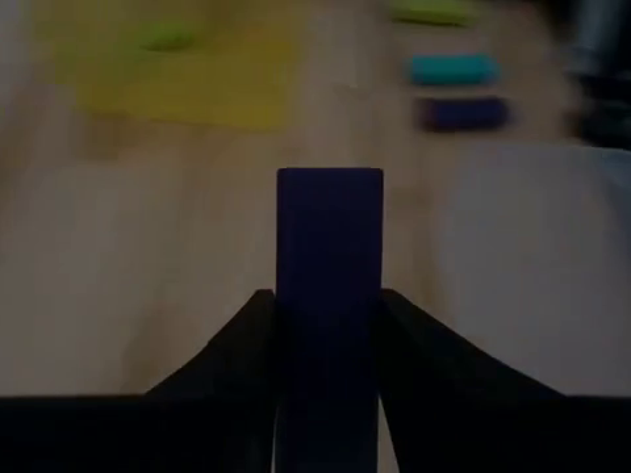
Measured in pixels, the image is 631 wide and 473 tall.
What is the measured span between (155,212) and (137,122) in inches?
3.26

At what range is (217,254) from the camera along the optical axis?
0.895 feet

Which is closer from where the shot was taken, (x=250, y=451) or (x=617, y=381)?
(x=250, y=451)

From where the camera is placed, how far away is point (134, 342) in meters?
0.239

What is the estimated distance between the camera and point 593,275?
0.989 feet

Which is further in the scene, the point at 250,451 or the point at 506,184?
the point at 506,184

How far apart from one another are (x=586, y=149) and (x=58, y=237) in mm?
405

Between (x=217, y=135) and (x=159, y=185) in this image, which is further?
(x=217, y=135)

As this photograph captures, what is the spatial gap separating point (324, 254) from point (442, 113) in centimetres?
28.6

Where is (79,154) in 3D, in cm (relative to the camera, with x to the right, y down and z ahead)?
(-17.0, -5.9, 29.5)

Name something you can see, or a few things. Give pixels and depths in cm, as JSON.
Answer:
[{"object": "purple block", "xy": [330, 248], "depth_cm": 10.0}]

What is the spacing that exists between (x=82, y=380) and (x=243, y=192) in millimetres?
154

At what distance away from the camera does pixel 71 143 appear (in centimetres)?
29.9

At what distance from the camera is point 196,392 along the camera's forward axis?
0.193 feet

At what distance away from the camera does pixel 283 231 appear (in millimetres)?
100

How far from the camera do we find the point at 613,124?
375 millimetres

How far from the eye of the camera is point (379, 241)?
102mm

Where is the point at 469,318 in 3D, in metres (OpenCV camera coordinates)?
(0.097, 0.052, 0.274)
